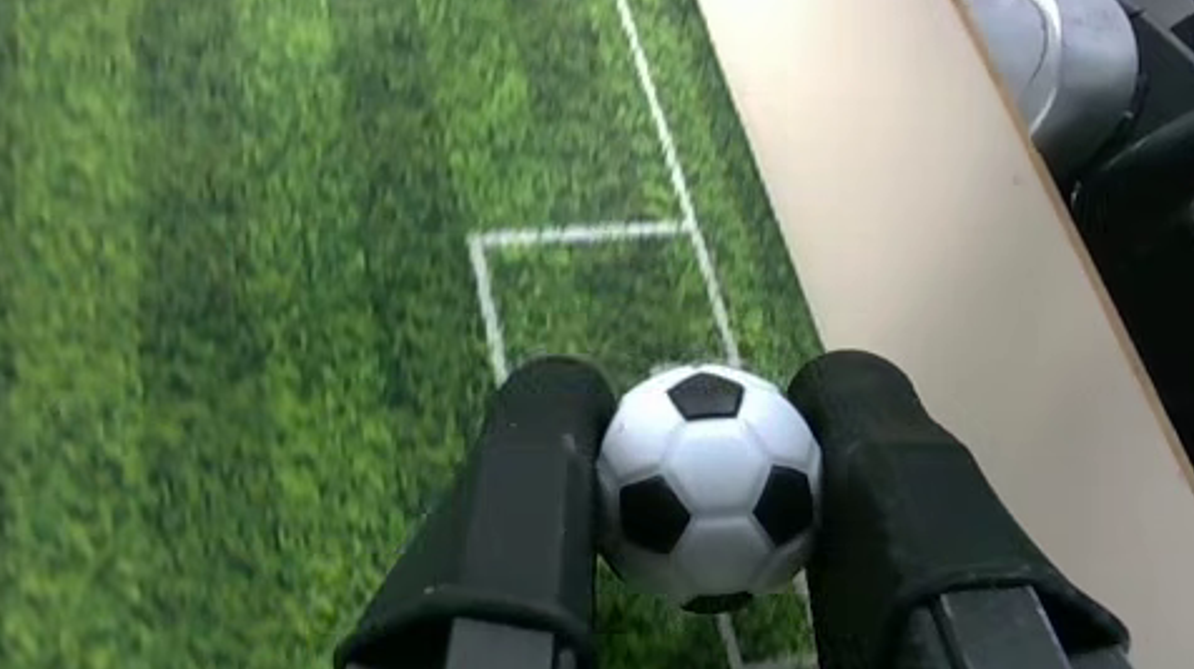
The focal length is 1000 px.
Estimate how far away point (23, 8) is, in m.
0.130
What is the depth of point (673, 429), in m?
0.084
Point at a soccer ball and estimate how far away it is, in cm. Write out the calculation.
Pixel: (708, 487)
Opposite edges: (709, 364), (709, 610)
Size in pixels = 610 - 364 = 246 px
Actual size ~ 2.2 cm
Depth = focal length * actual size / size in pixels = 1000 * 2.2 / 246 = 8.9 cm
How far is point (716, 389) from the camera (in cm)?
8.8
